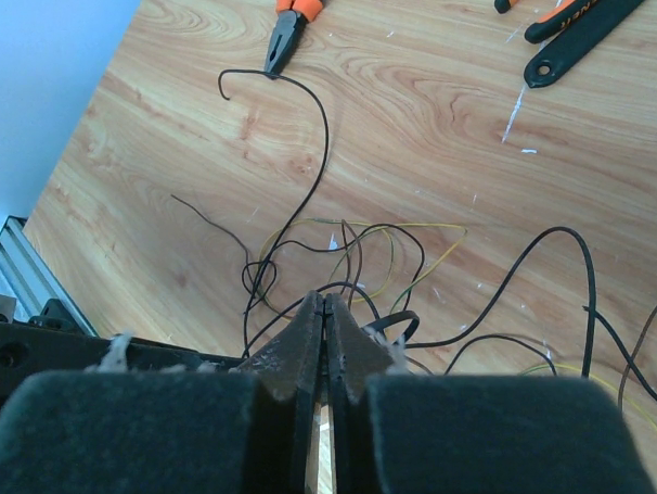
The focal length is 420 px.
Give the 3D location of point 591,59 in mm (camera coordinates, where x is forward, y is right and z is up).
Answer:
(280, 176, 126)

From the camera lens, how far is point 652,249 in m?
0.241

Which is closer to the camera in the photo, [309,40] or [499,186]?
[499,186]

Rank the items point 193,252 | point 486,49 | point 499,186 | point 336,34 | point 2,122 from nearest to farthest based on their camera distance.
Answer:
point 499,186
point 486,49
point 336,34
point 193,252
point 2,122

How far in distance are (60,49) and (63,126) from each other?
10.8 centimetres

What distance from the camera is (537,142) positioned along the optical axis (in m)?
0.285

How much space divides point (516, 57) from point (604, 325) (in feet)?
0.641

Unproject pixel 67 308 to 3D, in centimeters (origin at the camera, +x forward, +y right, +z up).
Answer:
(51.7, -32.3, -7.6)

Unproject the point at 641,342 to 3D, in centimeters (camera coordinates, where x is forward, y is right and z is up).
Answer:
(23.4, 17.5, -5.3)

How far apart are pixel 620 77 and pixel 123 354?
0.322 meters

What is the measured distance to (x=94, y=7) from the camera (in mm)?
589

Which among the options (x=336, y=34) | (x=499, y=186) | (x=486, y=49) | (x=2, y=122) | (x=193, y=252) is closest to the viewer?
(x=499, y=186)

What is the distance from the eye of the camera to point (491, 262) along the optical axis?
0.928 feet

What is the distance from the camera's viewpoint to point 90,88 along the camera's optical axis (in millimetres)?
629

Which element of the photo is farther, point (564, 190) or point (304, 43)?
point (304, 43)

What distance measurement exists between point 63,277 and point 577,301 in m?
0.567

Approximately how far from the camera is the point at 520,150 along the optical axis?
11.39 inches

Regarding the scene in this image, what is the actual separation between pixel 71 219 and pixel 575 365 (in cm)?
59.0

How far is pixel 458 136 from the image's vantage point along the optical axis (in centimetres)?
31.4

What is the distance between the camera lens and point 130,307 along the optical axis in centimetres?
45.6

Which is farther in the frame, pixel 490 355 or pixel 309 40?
pixel 309 40

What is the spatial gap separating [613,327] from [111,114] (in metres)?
0.605

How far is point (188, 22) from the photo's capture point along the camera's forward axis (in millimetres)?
524
